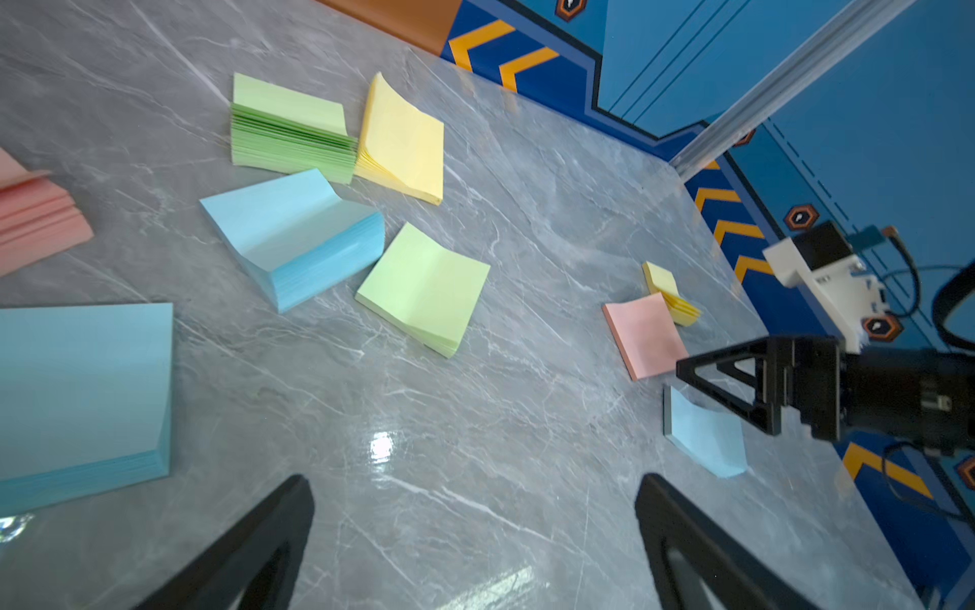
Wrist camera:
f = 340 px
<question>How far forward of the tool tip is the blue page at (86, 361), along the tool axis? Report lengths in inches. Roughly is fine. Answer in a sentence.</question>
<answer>Ignoring sideways offset, the blue page at (86, 361) is ahead of the fingertips along the tool axis by 2in.</answer>
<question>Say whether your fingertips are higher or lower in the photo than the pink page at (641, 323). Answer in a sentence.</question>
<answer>In the photo, the fingertips appear lower than the pink page at (641, 323).</answer>
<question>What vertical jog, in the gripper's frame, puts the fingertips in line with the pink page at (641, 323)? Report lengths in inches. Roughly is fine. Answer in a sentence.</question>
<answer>The up/down offset of the pink page at (641, 323) from the tool axis, in the gripper's own frame, is 4in down.</answer>
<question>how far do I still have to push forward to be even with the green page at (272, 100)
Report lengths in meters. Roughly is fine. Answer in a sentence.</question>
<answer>The remaining forward travel before the fingers are even with the green page at (272, 100) is 0.23m.</answer>
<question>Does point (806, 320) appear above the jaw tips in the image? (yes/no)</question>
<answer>Yes.</answer>
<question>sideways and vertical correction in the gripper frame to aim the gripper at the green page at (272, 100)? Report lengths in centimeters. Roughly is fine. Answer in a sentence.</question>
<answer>To line the gripper up with the green page at (272, 100) in its own frame, it should move 15cm to the left and 10cm up.</answer>
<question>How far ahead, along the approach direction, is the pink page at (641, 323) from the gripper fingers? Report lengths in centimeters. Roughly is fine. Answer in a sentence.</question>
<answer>The approach depth from the fingertips to the pink page at (641, 323) is about 25cm.</answer>
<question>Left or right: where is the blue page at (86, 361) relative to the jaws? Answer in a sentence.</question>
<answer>To line up with the blue page at (86, 361), the gripper must shift left.</answer>
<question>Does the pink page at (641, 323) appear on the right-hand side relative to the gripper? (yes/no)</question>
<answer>yes</answer>
